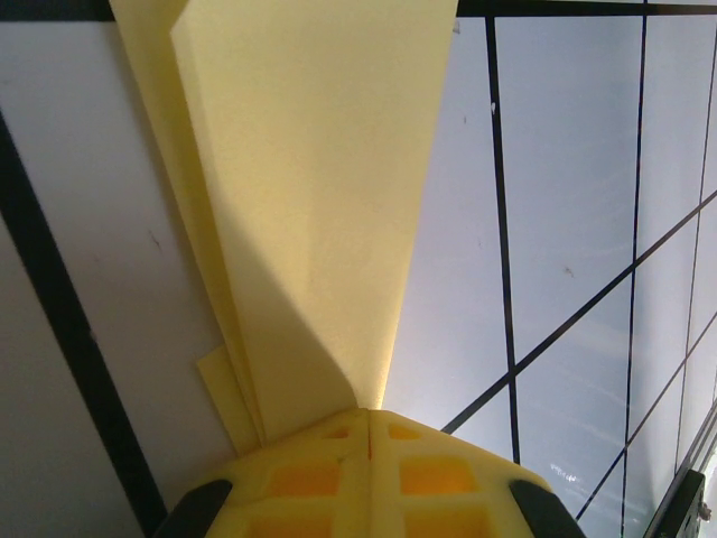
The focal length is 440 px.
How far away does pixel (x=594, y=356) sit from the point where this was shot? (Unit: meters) About 0.179m from the camera.
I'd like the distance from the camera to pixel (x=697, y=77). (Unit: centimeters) Around 21.0cm.
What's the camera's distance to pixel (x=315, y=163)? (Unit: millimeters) Around 74mm.
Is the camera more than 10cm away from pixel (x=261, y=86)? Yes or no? no
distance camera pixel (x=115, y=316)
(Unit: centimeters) The depth is 6.1cm.
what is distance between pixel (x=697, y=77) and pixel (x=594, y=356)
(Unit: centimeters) Just about 14.7cm.
